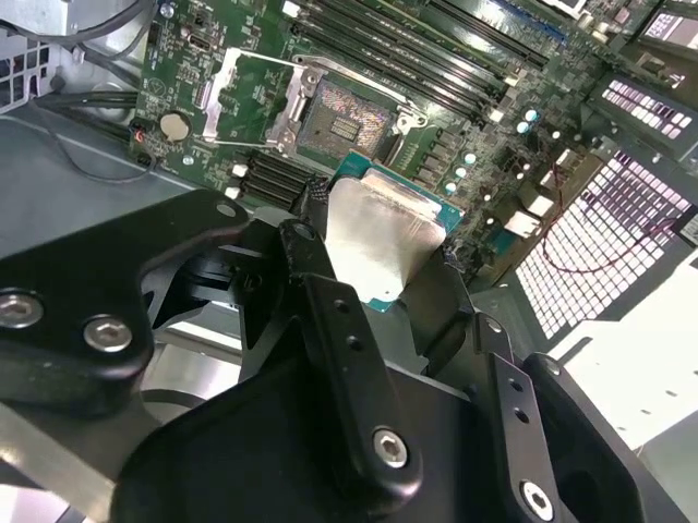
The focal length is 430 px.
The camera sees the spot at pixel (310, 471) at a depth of 6.1 cm.
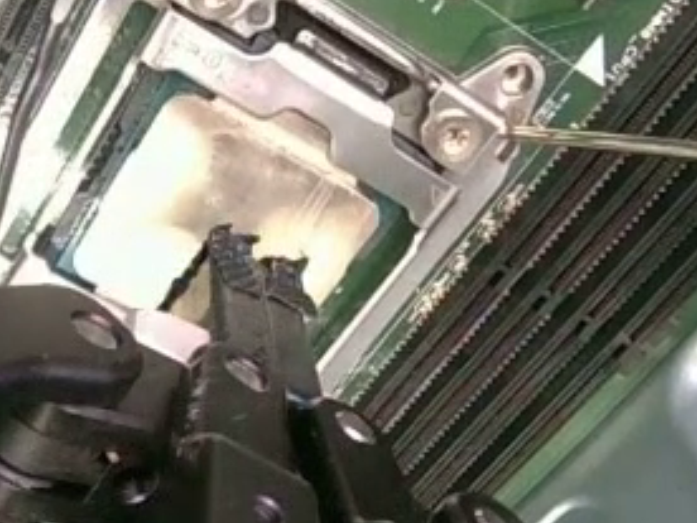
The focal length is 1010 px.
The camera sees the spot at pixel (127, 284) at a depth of 17.6 cm.
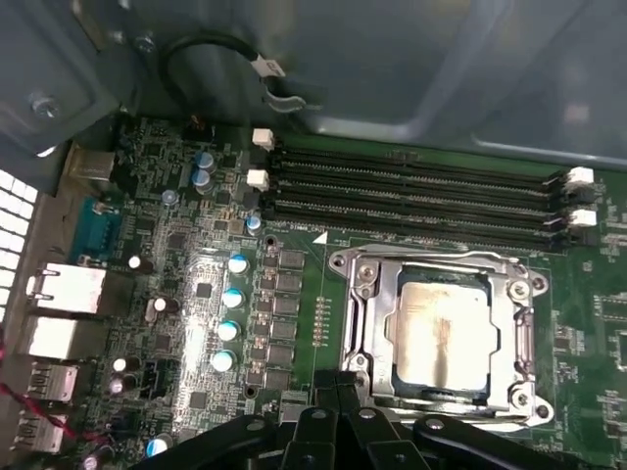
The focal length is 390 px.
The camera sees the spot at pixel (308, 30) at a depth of 13.4 cm.
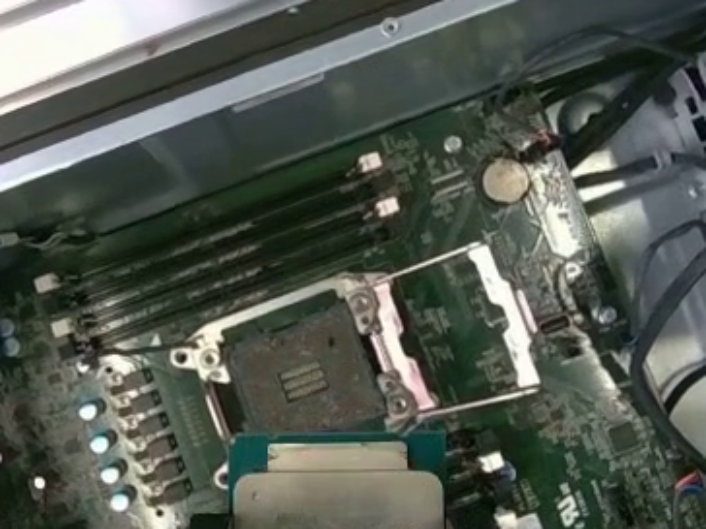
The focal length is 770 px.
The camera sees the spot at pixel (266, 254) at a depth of 33.7 cm.
